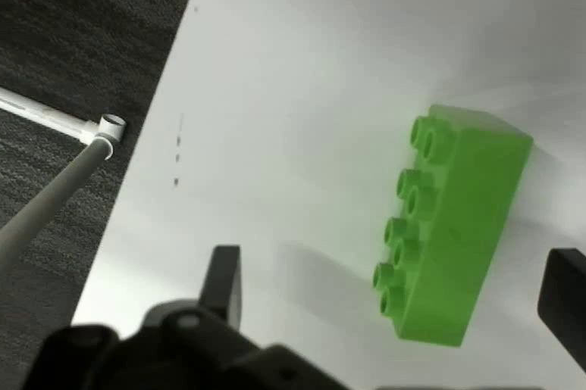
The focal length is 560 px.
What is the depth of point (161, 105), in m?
0.171
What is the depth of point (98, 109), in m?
0.917
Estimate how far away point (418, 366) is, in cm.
20.9
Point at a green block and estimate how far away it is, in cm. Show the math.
Location: (459, 241)
Edges: (398, 210), (497, 245)
Span in the image = sqrt((497 - 398)^2 + (245 - 210)^2) = 105 px
Physical span ≈ 3.0 cm
Distance = focal length * physical span / span in the image = 560 * 3.0 / 105 = 16.0 cm
